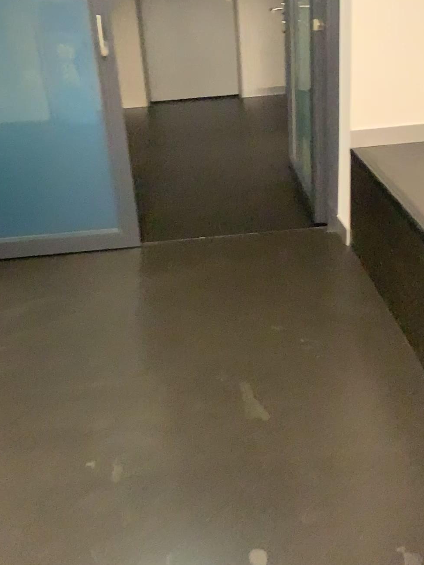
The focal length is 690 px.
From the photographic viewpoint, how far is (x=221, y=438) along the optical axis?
2165mm

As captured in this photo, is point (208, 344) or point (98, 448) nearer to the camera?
point (98, 448)

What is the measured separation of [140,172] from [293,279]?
2043 mm

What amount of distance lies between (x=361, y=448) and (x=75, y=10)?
2.19 meters

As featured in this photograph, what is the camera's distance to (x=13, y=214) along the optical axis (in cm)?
388

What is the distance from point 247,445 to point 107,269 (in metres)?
1.41

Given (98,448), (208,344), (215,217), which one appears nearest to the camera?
(98,448)

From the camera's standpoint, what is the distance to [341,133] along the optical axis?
3.05 metres

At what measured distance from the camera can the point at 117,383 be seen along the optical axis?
2462mm

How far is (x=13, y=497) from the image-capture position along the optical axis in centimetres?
201

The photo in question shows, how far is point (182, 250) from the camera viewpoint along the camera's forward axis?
3424 mm

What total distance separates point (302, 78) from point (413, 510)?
7.36 ft

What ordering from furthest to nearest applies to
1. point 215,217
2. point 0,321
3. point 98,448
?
point 215,217 → point 0,321 → point 98,448

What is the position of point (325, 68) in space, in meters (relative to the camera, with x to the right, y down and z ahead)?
(0.54, -1.01, 3.20)

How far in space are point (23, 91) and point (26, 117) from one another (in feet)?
0.41

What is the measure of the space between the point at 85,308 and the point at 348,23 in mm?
1649

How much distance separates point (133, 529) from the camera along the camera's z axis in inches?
73.7

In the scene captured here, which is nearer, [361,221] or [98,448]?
[98,448]

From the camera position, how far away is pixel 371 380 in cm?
236

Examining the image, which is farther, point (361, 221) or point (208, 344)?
point (361, 221)

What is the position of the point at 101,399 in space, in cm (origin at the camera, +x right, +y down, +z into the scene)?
(-38, 40, 238)

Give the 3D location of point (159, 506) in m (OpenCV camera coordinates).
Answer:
(-0.14, 0.61, 1.94)

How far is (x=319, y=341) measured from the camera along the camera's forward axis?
2592 mm
